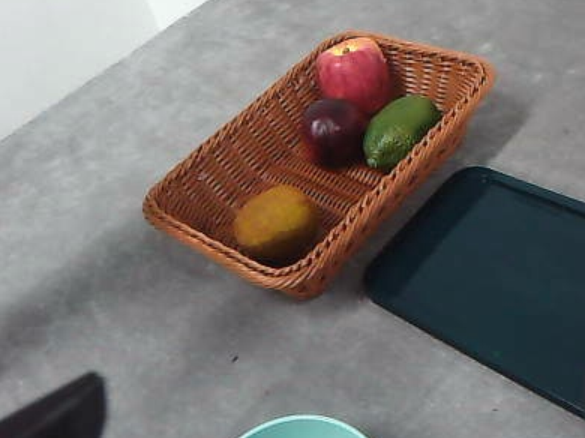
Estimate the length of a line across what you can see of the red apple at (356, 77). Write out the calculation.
Actual size ≈ 6.6 cm
Endpoints: (318, 85), (387, 71)
Size in the image = √((387 - 318)² + (85 - 71)²) = 70 px
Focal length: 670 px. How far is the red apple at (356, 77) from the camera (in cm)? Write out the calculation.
Distance from the camera = focal length · actual size / size in the image = 670 · 6.6 / 70 = 63.2 cm
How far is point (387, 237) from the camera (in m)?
0.565
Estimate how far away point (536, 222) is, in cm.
53.6
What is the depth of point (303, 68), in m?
0.653
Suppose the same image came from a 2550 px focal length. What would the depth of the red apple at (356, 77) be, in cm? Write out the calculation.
Distance from the camera = focal length · actual size / size in the image = 2550 · 6.6 / 70 = 240.4 cm
